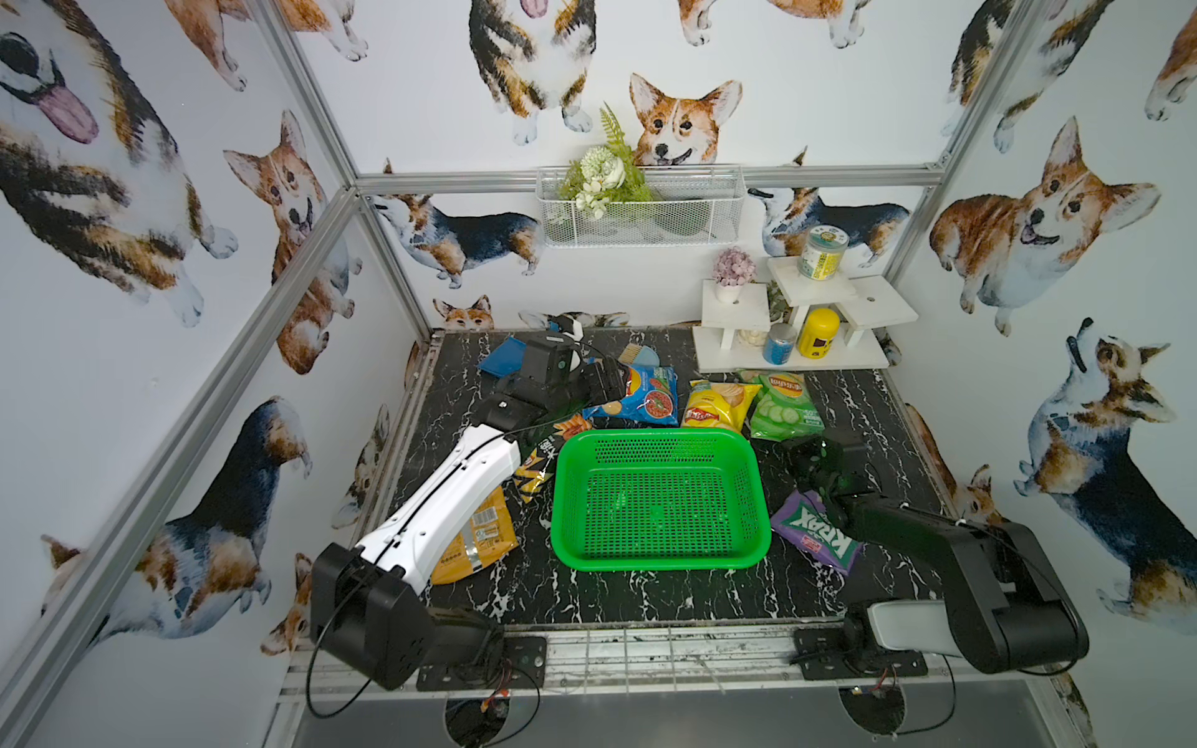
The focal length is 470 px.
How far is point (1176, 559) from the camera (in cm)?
57.6
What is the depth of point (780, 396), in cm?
98.1
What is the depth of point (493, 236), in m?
1.059
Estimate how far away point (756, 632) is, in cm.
79.2
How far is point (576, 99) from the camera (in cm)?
84.9
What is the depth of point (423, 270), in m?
1.121
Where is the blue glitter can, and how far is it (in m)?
(779, 343), 1.097 m
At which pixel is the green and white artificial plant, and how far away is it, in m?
(606, 174), 0.793 m
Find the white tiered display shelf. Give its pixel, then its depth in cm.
(787, 321), 114.5 cm
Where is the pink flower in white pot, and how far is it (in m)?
(732, 267), 0.998 m
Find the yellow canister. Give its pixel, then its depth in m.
(818, 331), 1.085 m
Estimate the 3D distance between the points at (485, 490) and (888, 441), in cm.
88.3
